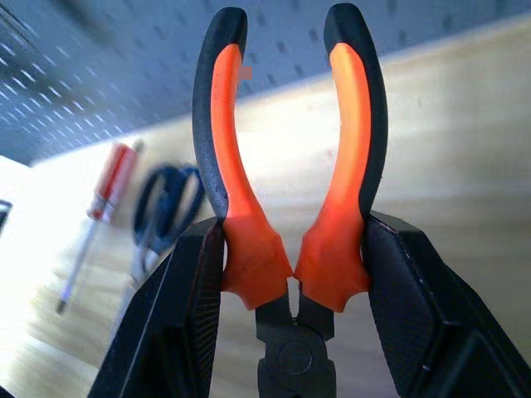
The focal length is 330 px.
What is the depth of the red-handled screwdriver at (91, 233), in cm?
34.5
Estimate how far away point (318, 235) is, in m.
0.09
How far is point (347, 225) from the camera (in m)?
0.09
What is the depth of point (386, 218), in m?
0.09
